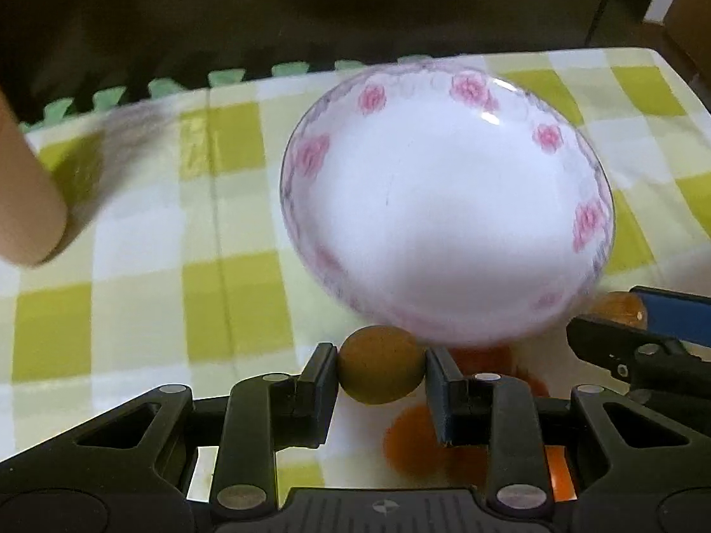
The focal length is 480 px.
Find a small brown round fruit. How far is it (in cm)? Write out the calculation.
Position in the image: (382, 370)
Edge pixels: (381, 326), (381, 404)
Size in the image = 404 - 326 = 78 px
Actual size ≈ 2.5 cm
Depth = focal length * actual size / size in the image = 480 * 2.5 / 78 = 15.4 cm
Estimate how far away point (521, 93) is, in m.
0.28
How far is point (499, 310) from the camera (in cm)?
23.2
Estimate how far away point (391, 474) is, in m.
0.20
